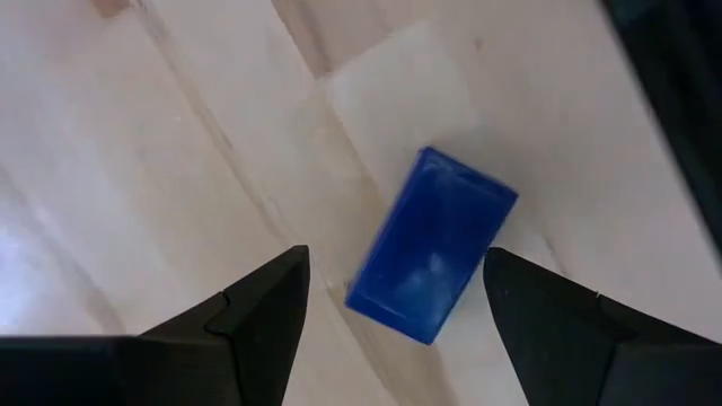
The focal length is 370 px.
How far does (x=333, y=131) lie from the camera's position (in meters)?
0.136

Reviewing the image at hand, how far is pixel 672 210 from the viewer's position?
0.134 meters

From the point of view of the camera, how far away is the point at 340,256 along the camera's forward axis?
0.472ft

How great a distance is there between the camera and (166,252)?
0.147 m

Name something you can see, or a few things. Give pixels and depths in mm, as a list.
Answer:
- blue rectangular block (430, 244): 125 mm

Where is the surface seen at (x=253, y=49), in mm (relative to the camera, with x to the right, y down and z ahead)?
(-40, -57, 132)

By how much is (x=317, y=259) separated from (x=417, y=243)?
0.139 feet

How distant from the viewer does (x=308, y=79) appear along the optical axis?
133mm

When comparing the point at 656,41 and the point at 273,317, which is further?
the point at 656,41

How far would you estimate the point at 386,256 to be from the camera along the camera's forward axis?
0.127 m

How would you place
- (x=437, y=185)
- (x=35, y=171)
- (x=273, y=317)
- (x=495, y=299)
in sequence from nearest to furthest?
(x=273, y=317) < (x=495, y=299) < (x=437, y=185) < (x=35, y=171)

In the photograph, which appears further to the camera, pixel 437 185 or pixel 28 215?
pixel 28 215

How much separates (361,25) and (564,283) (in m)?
0.105

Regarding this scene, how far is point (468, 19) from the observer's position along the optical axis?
0.127 m

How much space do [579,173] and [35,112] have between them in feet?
0.683

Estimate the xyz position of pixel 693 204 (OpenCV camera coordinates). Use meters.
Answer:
(0.122, 0.000, 0.133)

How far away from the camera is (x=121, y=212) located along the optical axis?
14.5 cm

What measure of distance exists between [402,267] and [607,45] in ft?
0.345
